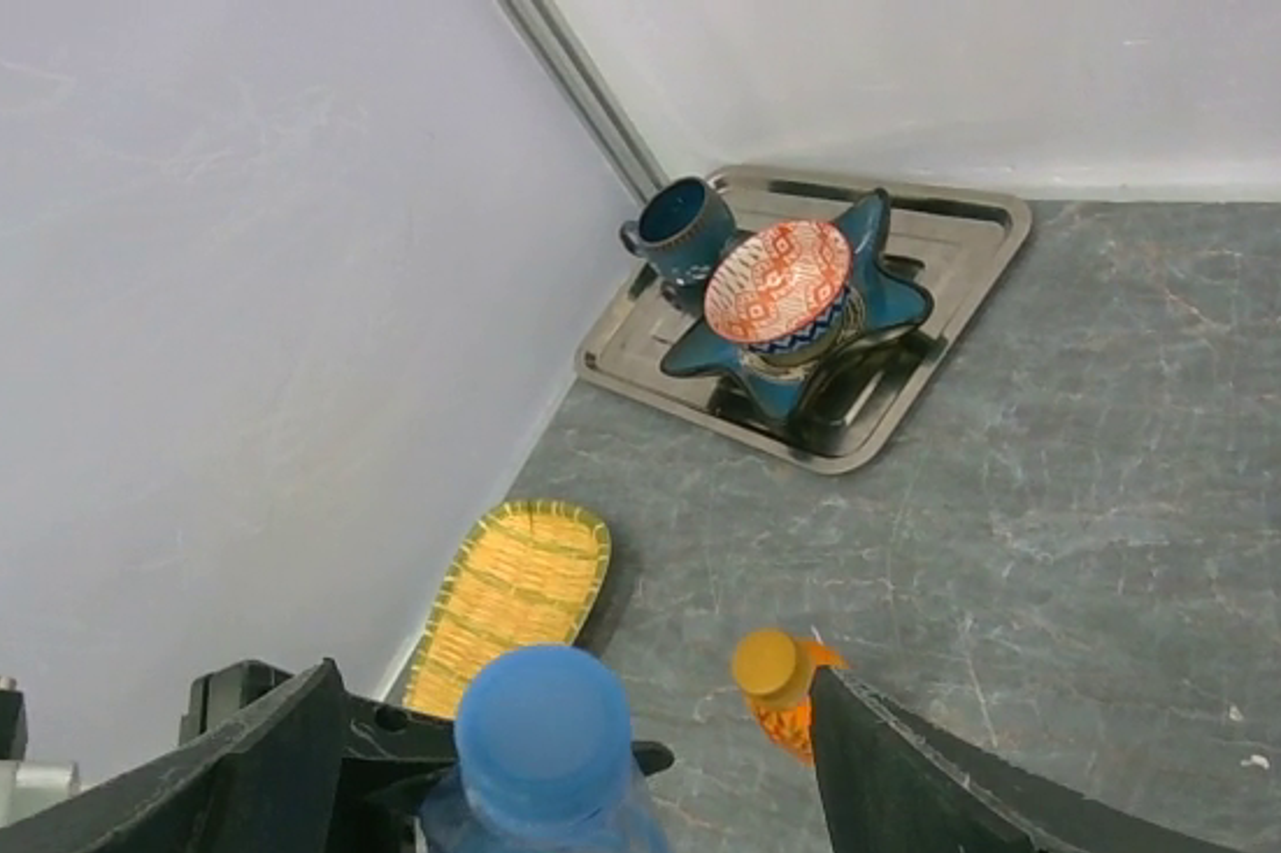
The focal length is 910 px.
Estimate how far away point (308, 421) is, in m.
0.780
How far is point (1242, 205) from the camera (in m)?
0.582
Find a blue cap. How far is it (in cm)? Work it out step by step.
Pixel: (542, 730)
Edges: (528, 646), (560, 827)
Apparent span = sqrt((560 - 528)^2 + (827 - 646)^2) = 184 px
Physical span ≈ 3.5 cm
Depth = focal length * physical span / apparent span = 910 * 3.5 / 184 = 17.3 cm
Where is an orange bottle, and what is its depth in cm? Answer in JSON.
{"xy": [775, 663], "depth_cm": 48.6}
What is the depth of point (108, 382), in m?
0.663
